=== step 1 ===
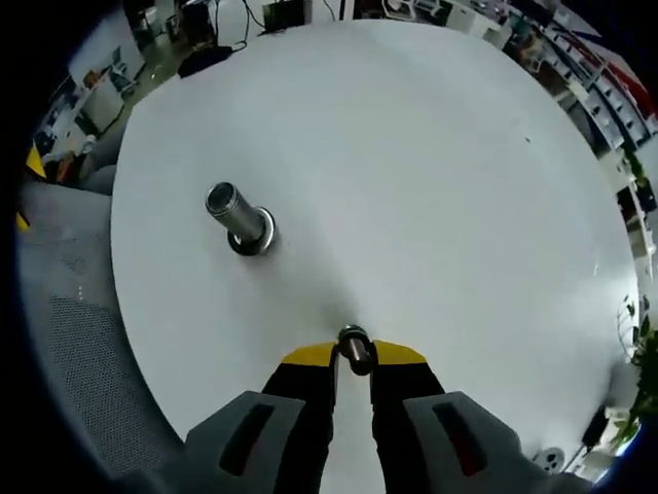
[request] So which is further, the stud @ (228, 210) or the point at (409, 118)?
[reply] point at (409, 118)
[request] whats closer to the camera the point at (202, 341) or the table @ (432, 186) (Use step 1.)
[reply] point at (202, 341)
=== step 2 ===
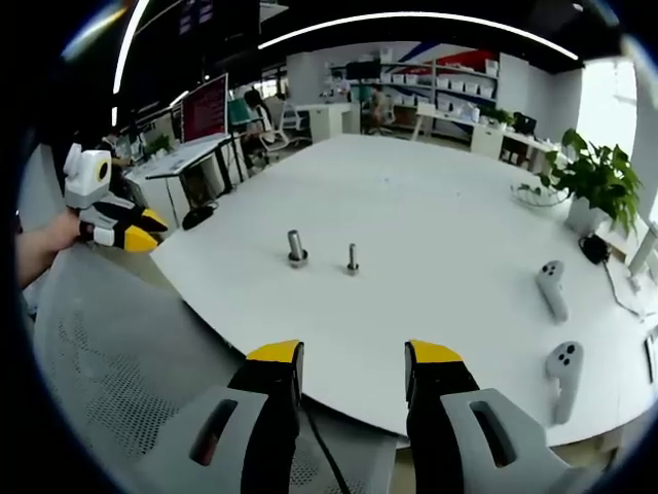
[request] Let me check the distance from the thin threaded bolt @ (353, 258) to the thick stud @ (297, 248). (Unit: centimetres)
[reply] 9.6
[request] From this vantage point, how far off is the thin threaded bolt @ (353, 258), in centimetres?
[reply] 35.0
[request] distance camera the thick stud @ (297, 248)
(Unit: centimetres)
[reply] 36.5
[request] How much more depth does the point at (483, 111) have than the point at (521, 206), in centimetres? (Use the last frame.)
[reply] 184.3
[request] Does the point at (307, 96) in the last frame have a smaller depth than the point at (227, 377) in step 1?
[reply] No.
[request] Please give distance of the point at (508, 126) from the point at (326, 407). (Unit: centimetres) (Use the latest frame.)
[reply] 376.3
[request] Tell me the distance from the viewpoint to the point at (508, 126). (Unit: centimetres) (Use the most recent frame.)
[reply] 219.3
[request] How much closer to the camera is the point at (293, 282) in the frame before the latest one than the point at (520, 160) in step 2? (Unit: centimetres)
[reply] 247.8
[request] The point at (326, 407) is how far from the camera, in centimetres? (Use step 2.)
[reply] 20.8
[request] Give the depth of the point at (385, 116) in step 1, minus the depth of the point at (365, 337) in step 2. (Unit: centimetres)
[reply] -7.6
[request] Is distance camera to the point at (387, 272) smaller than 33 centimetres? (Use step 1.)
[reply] Yes.
